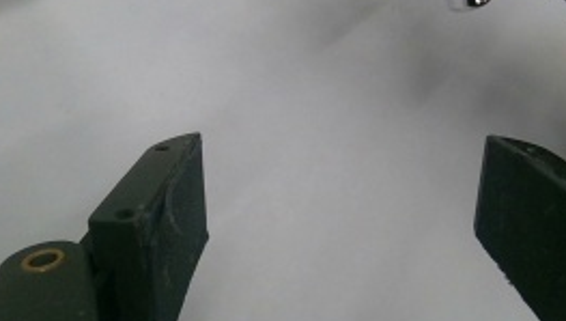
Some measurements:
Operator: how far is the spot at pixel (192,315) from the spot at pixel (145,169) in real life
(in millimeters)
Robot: 78
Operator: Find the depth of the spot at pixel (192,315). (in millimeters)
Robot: 149
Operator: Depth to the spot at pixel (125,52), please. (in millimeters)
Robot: 185
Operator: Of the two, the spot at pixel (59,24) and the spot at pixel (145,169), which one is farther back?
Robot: spot at pixel (59,24)
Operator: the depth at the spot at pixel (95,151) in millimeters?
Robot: 161
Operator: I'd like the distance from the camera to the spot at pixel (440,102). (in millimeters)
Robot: 259
